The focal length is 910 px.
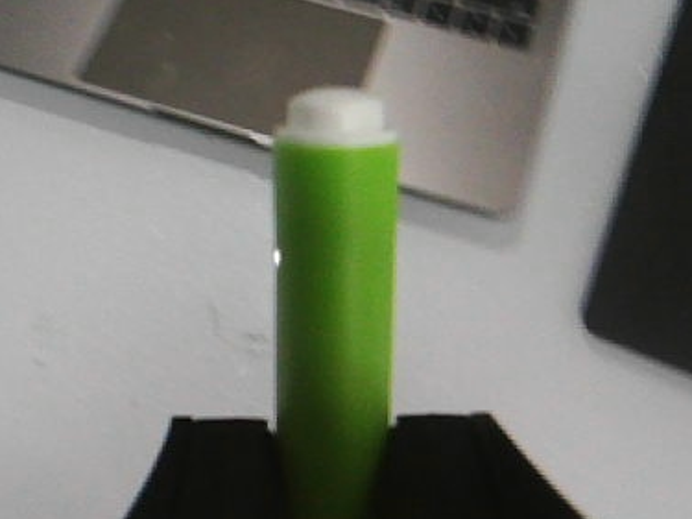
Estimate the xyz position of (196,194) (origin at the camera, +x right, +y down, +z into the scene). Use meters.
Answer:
(-0.070, -0.030, 0.423)

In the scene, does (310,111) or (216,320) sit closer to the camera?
(310,111)

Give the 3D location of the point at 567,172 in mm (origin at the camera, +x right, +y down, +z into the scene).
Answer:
(104, -41, 432)

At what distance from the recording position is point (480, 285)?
1.325 ft

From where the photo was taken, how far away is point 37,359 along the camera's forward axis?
0.385 metres

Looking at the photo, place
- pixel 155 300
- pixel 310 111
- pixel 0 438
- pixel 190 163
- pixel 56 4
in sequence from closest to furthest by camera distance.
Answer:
1. pixel 310 111
2. pixel 0 438
3. pixel 155 300
4. pixel 190 163
5. pixel 56 4

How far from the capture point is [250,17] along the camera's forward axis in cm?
46.1

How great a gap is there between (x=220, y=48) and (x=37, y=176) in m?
0.109

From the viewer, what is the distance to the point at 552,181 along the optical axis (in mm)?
430

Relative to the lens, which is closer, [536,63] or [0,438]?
[0,438]

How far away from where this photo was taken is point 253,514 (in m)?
0.092

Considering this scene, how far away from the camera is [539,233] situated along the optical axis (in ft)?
1.366

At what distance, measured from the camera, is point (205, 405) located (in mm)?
377

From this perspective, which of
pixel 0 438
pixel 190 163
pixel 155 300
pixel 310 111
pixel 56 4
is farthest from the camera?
pixel 56 4

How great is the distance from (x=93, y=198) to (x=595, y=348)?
0.773ft

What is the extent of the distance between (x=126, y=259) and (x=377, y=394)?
31.9 cm

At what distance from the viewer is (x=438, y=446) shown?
10.7cm

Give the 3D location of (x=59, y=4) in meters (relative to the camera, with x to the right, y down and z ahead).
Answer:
(-0.148, -0.131, 0.464)

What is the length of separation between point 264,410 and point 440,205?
126 millimetres

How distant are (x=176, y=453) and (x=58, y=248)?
0.328 meters

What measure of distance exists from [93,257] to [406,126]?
0.519 feet

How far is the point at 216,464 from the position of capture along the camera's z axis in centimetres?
10.1

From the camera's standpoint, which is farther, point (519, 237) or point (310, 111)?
point (519, 237)
